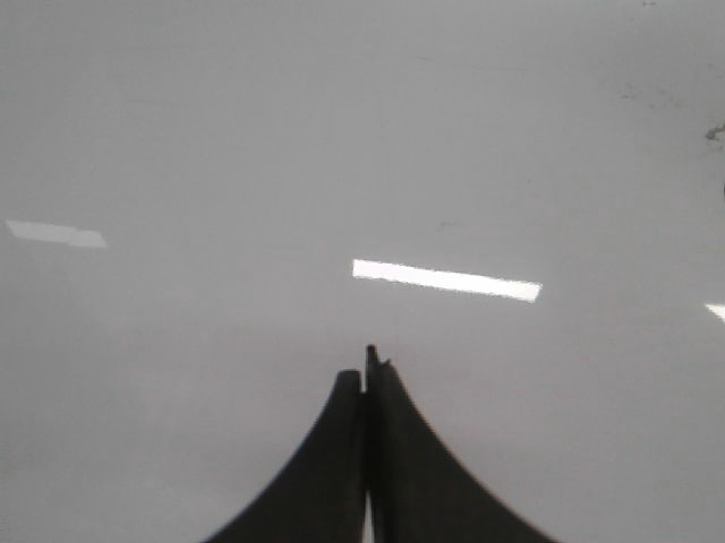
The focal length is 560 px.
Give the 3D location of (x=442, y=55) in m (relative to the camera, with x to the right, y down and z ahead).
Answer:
(0.050, -0.123, 0.339)

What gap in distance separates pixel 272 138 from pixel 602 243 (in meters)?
0.204

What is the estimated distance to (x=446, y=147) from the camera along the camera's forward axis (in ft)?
1.094

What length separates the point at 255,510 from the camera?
0.223 feet

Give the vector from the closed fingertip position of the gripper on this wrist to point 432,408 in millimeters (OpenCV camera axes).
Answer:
(39, 54, 203)

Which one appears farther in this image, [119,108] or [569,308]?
[119,108]

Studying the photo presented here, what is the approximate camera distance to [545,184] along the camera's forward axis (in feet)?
1.078

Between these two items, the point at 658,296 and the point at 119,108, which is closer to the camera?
the point at 658,296

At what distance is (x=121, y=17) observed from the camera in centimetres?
35.6

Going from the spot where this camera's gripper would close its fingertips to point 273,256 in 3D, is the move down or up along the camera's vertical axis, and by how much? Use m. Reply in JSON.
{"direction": "up", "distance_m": 0.033}

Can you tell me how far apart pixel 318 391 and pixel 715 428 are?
0.725 ft

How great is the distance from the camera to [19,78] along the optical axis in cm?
35.7

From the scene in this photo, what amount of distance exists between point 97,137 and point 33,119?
0.044m

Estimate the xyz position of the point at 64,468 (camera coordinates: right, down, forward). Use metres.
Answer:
(-0.175, 0.125, 0.334)

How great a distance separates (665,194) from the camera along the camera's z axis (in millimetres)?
325

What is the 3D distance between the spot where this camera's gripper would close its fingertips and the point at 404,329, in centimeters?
20.9

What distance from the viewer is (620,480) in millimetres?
310

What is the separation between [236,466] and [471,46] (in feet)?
0.941

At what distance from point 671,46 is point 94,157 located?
1.165 feet

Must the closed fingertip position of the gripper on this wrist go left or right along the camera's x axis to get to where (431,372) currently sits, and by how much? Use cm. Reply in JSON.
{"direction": "right", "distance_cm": 3.8}

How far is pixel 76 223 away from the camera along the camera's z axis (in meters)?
0.346

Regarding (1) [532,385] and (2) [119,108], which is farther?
(2) [119,108]

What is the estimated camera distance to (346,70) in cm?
34.2

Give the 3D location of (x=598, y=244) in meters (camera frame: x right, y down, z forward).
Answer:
(0.138, -0.008, 0.323)

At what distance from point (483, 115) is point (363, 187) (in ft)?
0.274
